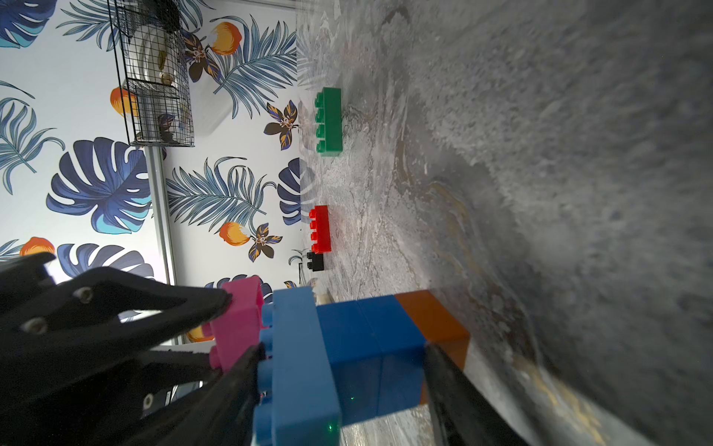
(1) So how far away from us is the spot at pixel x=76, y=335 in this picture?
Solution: 10.4 cm or so.
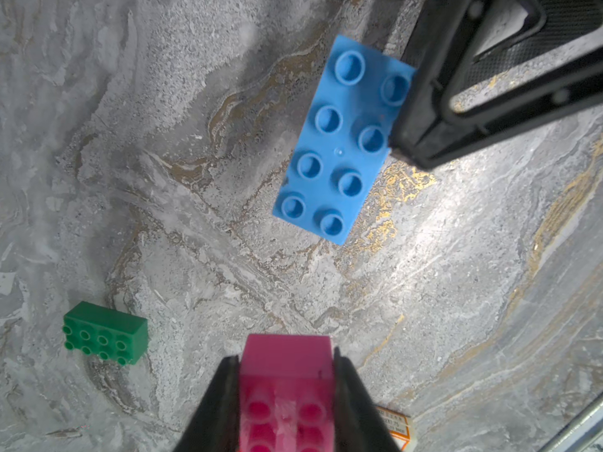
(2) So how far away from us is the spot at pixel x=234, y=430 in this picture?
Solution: 7.6 cm or so.
